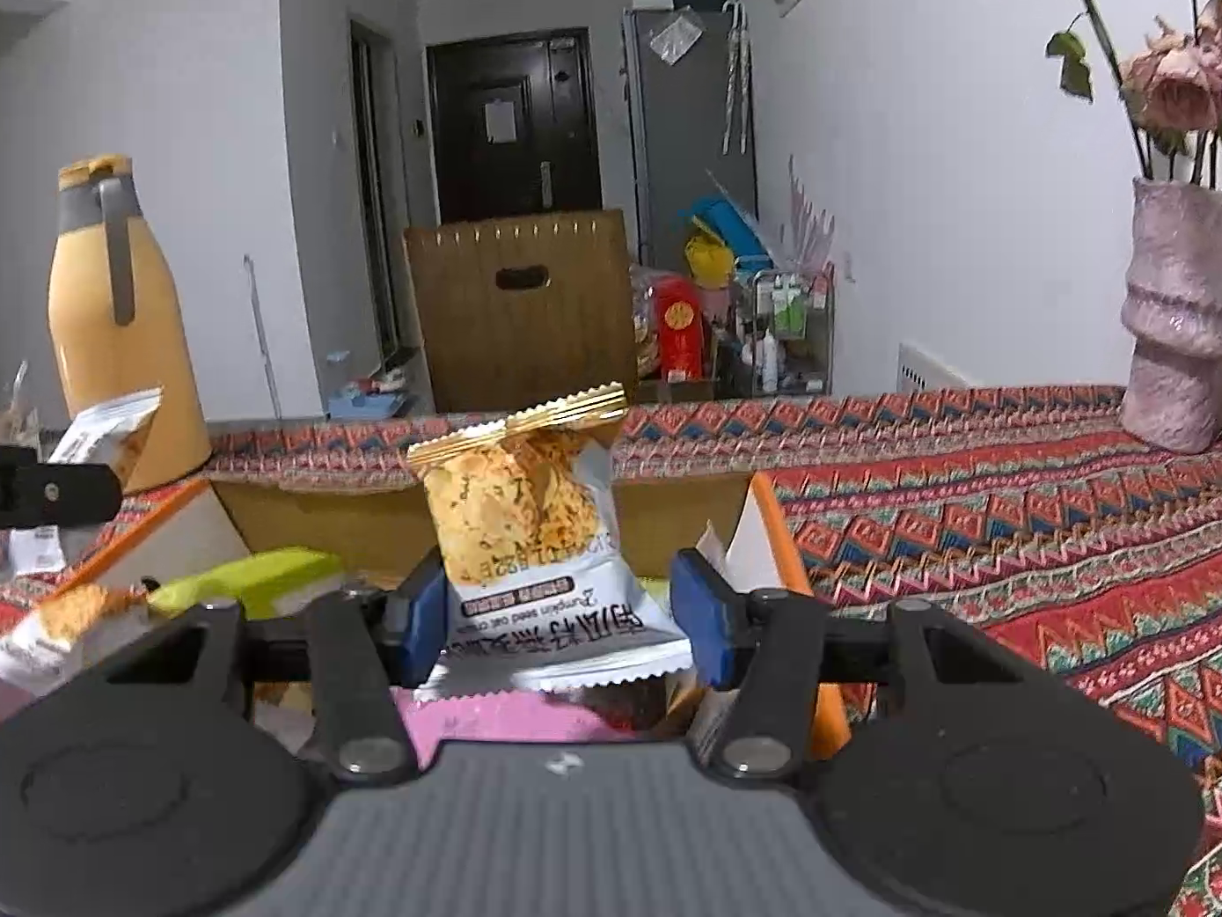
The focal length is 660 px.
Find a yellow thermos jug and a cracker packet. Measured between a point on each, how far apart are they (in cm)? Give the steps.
Yellow thermos jug: pixel (113, 303), depth ≈ 45.6 cm
Cracker packet: pixel (547, 609), depth ≈ 12.4 cm
Gap across the image ≈ 40.4 cm
Depth gap = 45.6 − 12.4 = 33.2 cm
Distance = √(gap across the image² + depth gap²) = √(40.4² + 33.2²) = 52.3 cm
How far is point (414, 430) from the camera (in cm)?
59.2
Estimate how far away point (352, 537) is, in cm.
35.7
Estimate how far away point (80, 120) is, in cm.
231.9
